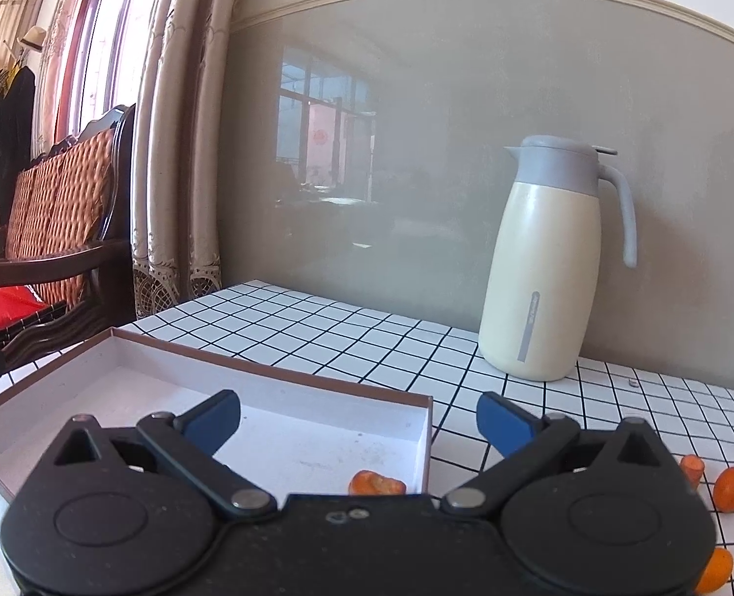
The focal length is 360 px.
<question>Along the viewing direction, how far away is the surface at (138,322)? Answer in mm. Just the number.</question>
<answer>447</answer>
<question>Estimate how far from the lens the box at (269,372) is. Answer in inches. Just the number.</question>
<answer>11.6</answer>
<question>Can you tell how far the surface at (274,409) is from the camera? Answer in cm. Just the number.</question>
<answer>29.9</answer>
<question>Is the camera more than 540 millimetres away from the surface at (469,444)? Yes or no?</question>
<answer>no</answer>
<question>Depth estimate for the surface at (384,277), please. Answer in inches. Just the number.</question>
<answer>23.1</answer>
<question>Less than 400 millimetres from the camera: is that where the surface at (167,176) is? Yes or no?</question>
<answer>no</answer>
